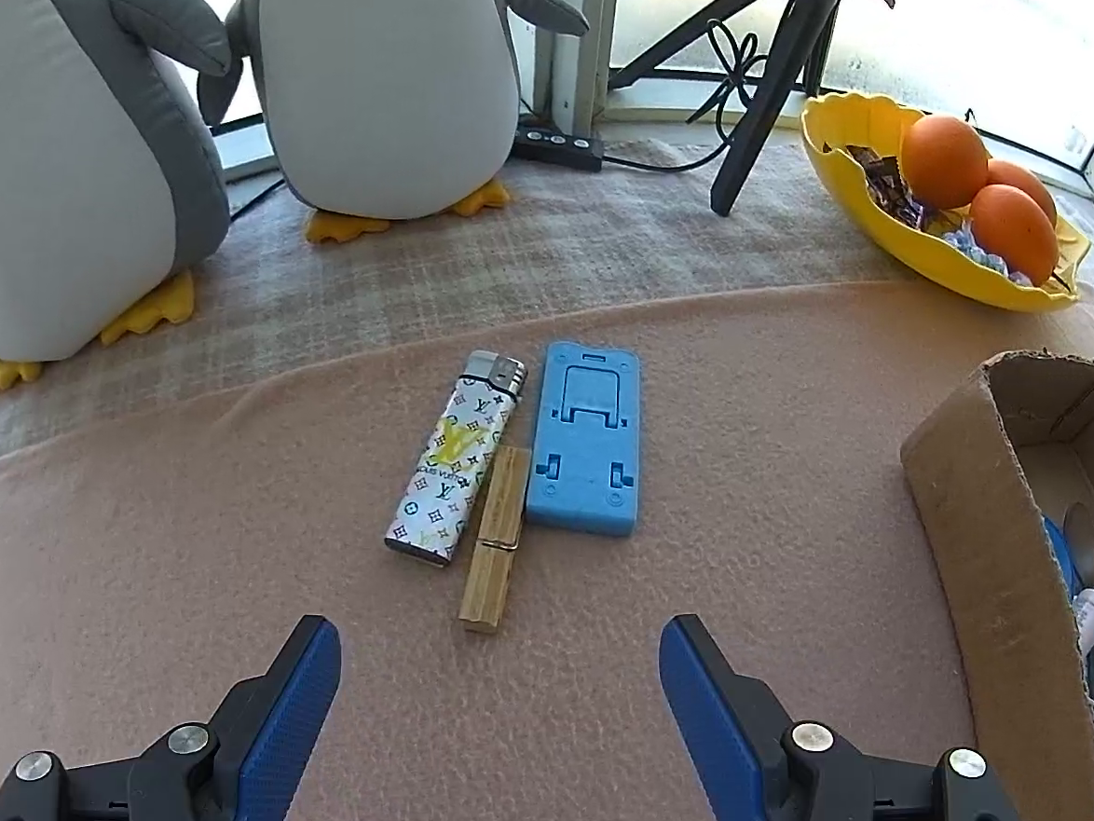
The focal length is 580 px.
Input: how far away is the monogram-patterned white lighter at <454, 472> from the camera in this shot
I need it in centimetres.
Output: roughly 18.6 cm
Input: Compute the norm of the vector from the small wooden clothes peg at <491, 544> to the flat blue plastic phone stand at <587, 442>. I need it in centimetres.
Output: roughly 5.2 cm
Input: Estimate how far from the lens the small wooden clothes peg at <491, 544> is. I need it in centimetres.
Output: roughly 17.3 cm
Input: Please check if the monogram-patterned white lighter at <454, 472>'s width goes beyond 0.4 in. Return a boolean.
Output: true
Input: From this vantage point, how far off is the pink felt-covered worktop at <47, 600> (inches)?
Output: roughly 6.7 in
